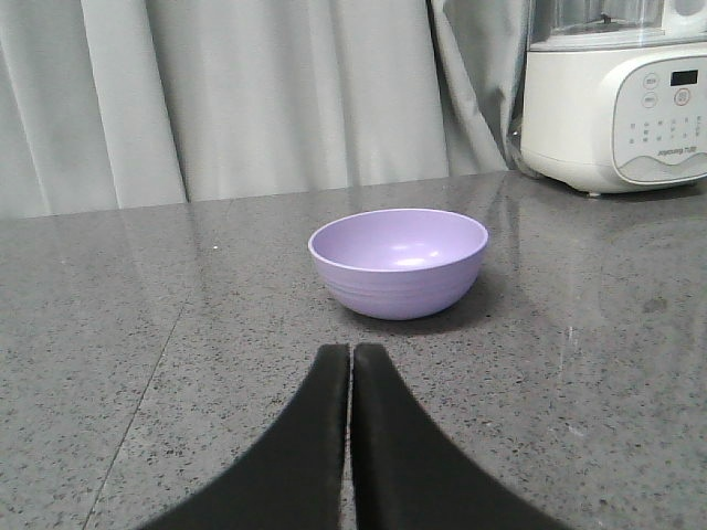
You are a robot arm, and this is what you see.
Find the depth of the white kitchen appliance at (619,93). Measure in centimeters. Format: JSON -> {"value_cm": 58.1}
Estimate depth: pixel (88,443). Measure in centimeters. Format: JSON -> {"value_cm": 31.5}
Estimate, in the real 3D scene, the distance from the white kitchen appliance at (619,93) to pixel (123,381). Measure in centimeters. Format: JSON -> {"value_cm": 53.9}
Compare the depth of pixel (88,381) and pixel (430,470); which is closer to the camera? Format: JSON -> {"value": "pixel (430,470)"}
Is it the case that pixel (347,506) is closer to the camera than pixel (530,359)? Format: JSON -> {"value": true}
